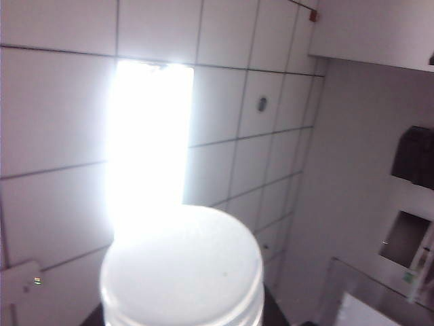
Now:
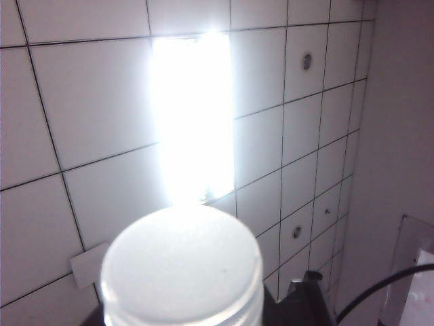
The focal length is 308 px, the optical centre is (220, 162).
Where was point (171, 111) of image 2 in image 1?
[125, 132]
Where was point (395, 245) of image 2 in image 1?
[323, 285]
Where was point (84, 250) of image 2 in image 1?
[8, 266]
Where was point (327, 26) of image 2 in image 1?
[283, 75]
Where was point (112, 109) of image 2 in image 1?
[64, 121]
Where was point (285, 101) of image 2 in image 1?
[238, 137]
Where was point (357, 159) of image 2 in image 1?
[297, 200]
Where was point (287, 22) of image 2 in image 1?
[249, 65]
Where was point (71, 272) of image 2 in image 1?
out of view
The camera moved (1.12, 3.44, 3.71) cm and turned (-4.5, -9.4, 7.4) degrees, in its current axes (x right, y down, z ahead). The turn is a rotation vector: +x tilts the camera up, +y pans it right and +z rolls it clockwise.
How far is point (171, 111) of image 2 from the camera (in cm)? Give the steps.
Match in image 1: (125, 132)
Lens distortion: small
Without the rotation = (125, 132) rotated by (4.5, 9.4, -7.4) degrees = (173, 118)
Shift in y = 118 − 111 = 7 px, too small to triangulate
Depth ≈ 189.7 cm
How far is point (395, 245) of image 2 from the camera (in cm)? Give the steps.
Match in image 1: (323, 285)
Lens distortion: small
Without the rotation = (323, 285) rotated by (4.5, 9.4, -7.4) degrees = (394, 248)
Shift in y = 248 − 245 = 3 px, too small to triangulate
Depth ≈ 339.9 cm
